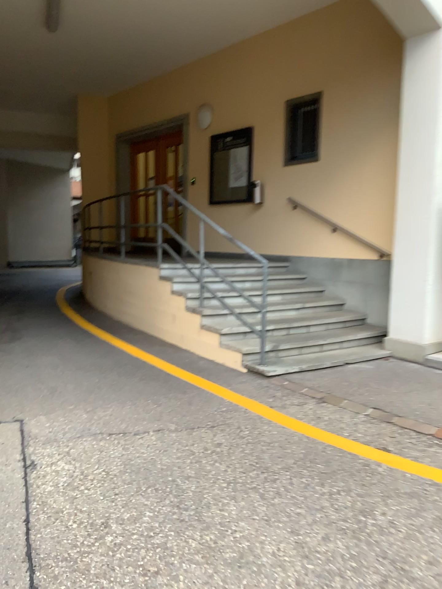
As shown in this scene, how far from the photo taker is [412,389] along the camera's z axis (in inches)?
163

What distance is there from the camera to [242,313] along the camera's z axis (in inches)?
190

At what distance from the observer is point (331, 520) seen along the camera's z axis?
233 centimetres

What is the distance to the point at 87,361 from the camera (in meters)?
4.59

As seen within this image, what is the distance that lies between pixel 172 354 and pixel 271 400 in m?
1.39

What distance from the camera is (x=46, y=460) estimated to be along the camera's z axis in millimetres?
2752

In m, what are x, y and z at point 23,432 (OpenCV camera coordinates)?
(-1.23, 0.90, 3.05)

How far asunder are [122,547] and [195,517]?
14.8 inches

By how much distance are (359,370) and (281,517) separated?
251 centimetres

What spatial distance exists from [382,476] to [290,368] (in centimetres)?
182

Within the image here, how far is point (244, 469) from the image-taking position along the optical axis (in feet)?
9.12

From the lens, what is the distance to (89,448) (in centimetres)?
291

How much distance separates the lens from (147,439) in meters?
3.08

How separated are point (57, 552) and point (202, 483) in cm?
82

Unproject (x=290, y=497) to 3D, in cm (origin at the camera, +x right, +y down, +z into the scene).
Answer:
(36, 108, 251)

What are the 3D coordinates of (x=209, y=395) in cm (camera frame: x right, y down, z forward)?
(-8, 86, 389)

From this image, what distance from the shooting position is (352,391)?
408 cm
